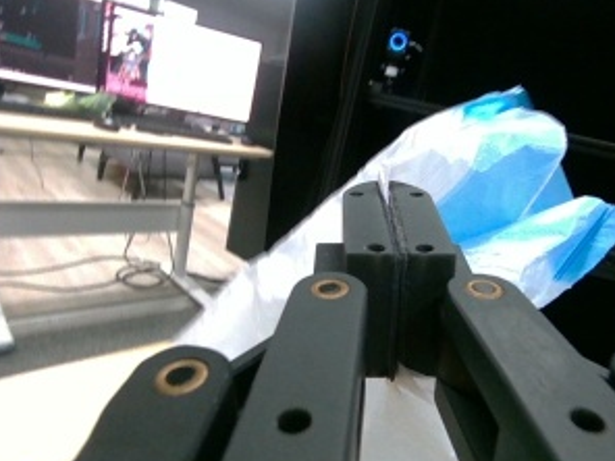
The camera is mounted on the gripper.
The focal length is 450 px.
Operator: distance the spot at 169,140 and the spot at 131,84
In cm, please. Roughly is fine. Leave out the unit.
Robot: 39
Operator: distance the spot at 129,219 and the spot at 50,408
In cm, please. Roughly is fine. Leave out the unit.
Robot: 165
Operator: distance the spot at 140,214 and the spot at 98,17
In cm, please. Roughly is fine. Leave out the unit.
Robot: 78
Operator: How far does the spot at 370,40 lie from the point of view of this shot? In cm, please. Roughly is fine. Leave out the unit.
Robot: 158
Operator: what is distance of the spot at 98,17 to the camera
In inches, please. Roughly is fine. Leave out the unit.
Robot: 67
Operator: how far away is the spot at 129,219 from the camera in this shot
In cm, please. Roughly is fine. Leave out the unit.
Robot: 203
